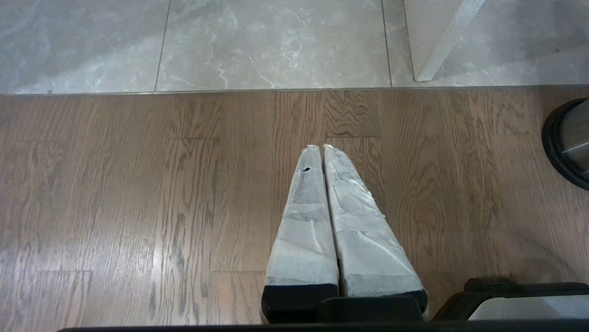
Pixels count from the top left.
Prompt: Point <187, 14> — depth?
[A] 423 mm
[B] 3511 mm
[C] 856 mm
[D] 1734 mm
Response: [C]

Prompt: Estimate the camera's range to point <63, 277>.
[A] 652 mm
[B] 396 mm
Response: [A]

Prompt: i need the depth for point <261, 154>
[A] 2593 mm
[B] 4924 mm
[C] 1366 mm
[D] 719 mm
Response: [D]

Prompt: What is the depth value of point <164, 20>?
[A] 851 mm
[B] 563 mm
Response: [A]

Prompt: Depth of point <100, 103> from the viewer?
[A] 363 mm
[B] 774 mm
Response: [B]

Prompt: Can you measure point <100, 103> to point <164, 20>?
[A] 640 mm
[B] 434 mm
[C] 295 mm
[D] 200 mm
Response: [C]

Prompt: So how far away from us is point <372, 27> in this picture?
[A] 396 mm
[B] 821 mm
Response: [B]

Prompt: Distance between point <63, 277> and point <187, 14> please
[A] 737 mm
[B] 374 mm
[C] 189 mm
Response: [A]

